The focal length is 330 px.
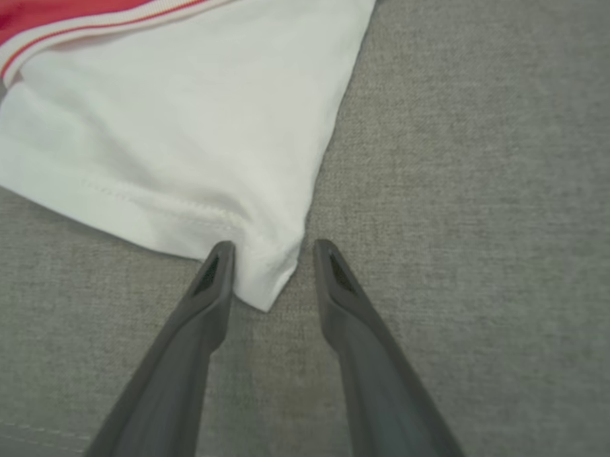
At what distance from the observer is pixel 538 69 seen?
0.109m

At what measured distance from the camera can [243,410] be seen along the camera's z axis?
0.296ft

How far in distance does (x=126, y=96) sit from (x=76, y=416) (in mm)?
110

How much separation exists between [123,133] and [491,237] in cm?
12.1

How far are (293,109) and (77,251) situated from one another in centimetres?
8.8

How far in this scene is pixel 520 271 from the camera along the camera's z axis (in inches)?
3.64

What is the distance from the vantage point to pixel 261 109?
4.52 inches

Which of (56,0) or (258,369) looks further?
(56,0)

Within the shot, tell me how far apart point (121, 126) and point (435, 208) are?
108 millimetres

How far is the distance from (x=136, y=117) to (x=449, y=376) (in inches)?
5.00

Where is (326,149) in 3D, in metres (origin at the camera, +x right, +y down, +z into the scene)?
(0.007, -0.025, 0.106)

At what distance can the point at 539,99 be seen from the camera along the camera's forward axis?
0.347ft

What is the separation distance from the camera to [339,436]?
0.088 m

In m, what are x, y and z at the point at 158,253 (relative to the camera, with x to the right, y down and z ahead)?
(-0.048, 0.008, 0.104)

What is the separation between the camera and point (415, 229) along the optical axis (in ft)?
0.320

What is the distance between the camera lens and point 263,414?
90 mm

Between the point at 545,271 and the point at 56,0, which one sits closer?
the point at 545,271

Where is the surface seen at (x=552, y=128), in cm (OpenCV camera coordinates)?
(7.1, -2.9, 10.3)

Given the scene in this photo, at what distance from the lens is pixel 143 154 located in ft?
0.357

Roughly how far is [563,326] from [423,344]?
34 mm
